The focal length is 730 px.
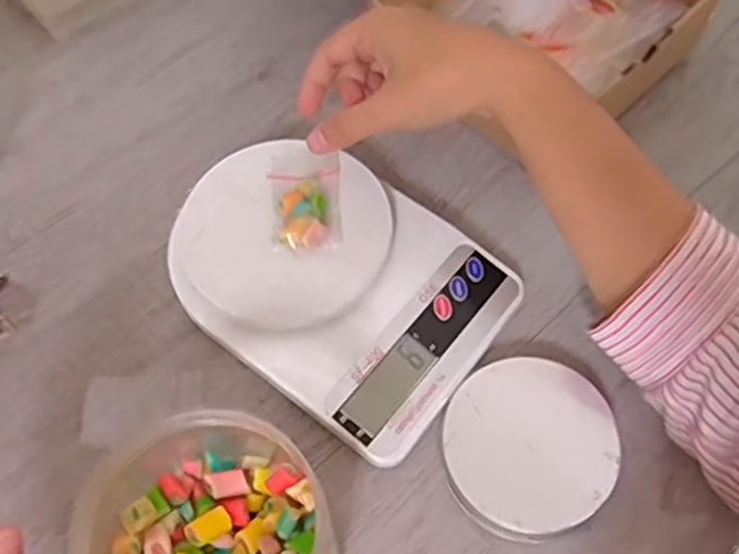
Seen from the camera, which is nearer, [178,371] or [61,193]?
[178,371]

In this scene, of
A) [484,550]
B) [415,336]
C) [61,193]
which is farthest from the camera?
[61,193]

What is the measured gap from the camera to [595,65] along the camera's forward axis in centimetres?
44.6

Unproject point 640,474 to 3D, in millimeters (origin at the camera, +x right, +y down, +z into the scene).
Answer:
(136, 100, 362)

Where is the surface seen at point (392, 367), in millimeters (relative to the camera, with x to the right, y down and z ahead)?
(12, 47, 376)

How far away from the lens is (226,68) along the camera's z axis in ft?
1.635

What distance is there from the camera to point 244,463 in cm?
33.3

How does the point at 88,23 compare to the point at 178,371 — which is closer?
the point at 178,371

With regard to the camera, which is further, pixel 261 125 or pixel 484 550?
pixel 261 125

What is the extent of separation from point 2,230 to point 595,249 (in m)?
0.339

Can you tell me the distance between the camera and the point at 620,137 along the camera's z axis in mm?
328

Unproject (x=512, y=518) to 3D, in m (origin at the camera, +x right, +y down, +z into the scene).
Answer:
(0.067, 0.112, 0.338)

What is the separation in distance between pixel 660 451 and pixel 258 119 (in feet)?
1.025

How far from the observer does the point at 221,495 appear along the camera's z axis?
0.317 m

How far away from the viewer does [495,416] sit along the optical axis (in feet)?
1.189

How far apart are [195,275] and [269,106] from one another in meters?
0.151

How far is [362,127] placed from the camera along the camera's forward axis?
359mm

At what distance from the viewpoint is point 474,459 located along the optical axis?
0.352m

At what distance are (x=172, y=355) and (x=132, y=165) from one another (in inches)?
5.20

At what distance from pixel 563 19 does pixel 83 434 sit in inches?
15.19

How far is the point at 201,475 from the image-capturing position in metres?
0.324

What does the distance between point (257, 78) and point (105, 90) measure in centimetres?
10.1

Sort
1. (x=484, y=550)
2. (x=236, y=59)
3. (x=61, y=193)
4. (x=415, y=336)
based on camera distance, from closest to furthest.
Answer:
(x=484, y=550) → (x=415, y=336) → (x=61, y=193) → (x=236, y=59)
